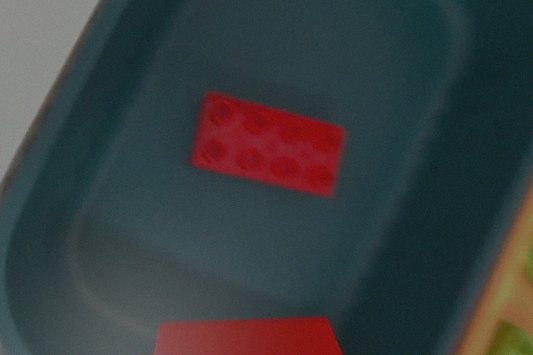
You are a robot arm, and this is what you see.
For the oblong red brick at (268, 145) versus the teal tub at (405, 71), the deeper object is the teal tub.
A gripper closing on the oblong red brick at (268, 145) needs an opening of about 3.2 cm.
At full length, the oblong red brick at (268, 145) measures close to 6.4 cm.
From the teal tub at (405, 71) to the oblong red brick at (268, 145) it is 8.9 cm.
